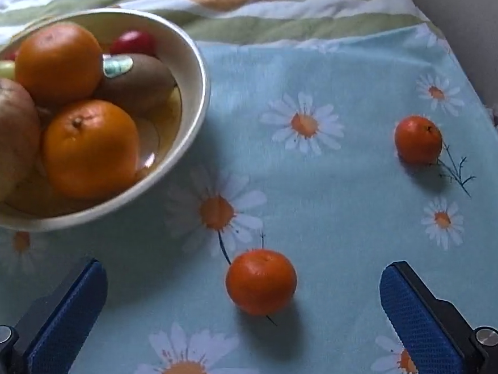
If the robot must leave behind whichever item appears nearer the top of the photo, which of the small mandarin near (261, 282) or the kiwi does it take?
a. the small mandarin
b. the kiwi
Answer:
a
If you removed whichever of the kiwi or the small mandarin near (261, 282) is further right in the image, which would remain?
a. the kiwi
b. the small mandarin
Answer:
a
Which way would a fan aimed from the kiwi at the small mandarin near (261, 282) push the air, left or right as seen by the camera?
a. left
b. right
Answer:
b
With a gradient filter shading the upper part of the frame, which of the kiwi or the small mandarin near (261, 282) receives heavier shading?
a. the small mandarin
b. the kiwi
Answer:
b
